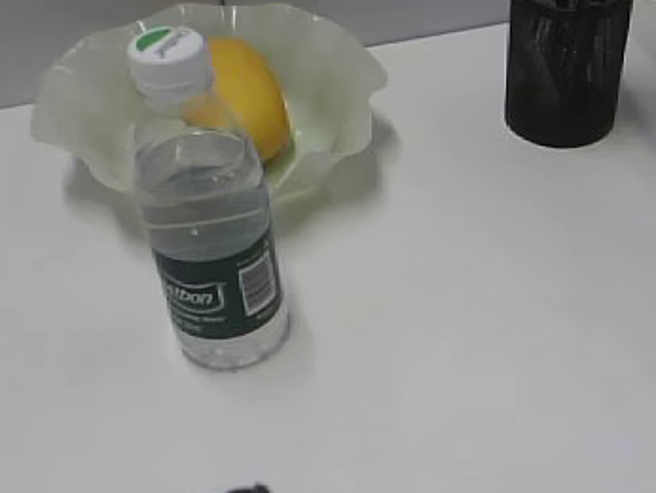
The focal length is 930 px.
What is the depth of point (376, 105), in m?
0.67
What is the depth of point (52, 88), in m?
0.58
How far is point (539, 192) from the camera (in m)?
0.60
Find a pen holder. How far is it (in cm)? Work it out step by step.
Pixel: (565, 36)
Opposite edges: (509, 42), (623, 62)
Size in pixels = sqrt((623 - 509)**2 + (62 - 42)**2) = 116 px
Real size ~ 7.5 cm
Depth = focal length * real size / size in pixels = 930 * 7.5 / 116 = 60.1 cm
